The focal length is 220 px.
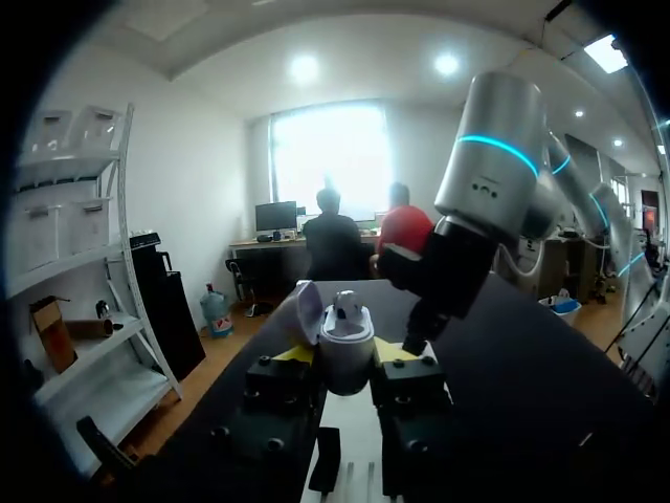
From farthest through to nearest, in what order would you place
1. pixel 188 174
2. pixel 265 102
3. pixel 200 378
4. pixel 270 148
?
pixel 270 148
pixel 265 102
pixel 188 174
pixel 200 378

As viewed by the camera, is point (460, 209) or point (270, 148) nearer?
point (460, 209)

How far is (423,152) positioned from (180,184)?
9.170 feet

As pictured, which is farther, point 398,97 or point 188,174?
point 398,97

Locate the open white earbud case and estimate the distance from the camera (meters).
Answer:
(345, 340), 0.090 meters

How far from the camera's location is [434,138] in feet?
7.959

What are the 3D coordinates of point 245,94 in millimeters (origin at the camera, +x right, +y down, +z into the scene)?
(-1189, -1930, 1908)

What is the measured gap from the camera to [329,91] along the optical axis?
215.5 cm

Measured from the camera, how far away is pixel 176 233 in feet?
5.060

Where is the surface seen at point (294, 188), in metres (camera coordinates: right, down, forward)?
(-0.678, -0.922, 2.824)

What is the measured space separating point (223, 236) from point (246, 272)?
557 millimetres

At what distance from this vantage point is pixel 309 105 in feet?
8.036

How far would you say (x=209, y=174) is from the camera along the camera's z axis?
195.4 cm

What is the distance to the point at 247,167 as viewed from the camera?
267.7cm

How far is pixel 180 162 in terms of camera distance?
59.30 inches

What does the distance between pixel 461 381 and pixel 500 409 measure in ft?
0.251

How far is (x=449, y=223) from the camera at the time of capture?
191 mm

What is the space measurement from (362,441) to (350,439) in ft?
0.045
